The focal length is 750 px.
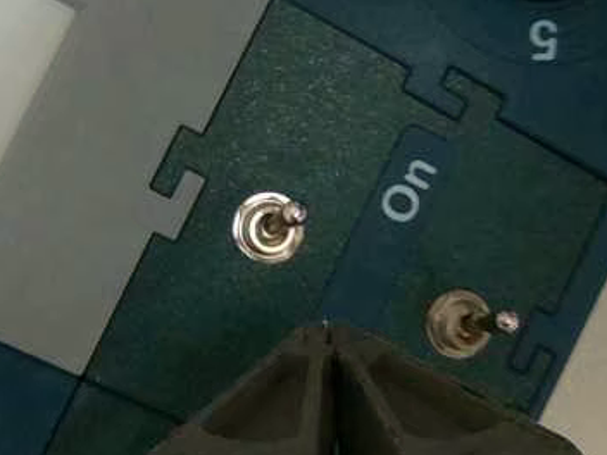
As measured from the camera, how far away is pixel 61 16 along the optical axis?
0.538 feet

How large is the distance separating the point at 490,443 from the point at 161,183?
0.10 m

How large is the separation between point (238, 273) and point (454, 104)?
0.07 meters

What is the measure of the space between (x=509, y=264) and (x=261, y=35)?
3.27 inches

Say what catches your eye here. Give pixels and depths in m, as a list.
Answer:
- top switch (268, 228): 0.176 m

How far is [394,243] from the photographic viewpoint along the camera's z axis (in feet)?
0.60

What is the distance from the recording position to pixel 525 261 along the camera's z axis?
0.621 ft

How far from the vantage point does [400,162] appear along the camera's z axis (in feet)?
0.60

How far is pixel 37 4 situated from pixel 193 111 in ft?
0.14

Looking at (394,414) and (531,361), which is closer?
(394,414)

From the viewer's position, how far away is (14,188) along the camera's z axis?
0.16m

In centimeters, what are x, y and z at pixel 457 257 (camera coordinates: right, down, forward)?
(3.8, 0.7, 18.6)

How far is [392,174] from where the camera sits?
7.13 inches

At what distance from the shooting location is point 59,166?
0.543 feet

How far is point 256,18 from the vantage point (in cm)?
17.3

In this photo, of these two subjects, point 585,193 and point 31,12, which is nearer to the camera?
point 31,12

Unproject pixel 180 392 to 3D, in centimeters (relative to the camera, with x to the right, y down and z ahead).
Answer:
(-2.9, 3.8, 17.4)

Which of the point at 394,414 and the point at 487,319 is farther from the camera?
the point at 487,319
